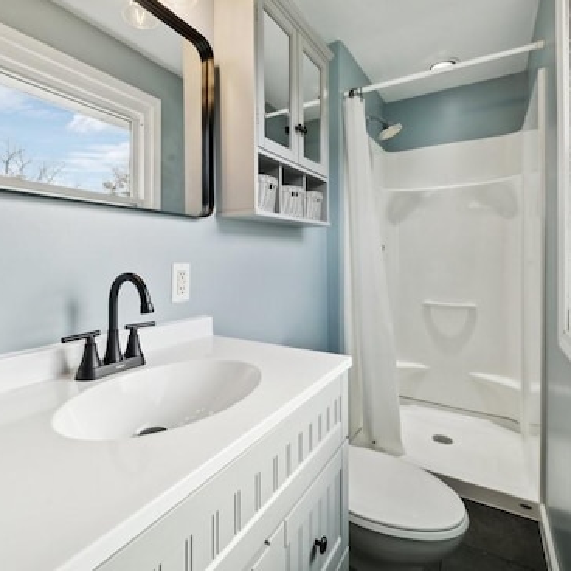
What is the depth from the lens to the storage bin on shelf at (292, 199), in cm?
137.8
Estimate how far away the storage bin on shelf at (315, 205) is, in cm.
154.7
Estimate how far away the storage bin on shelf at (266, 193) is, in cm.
121.6
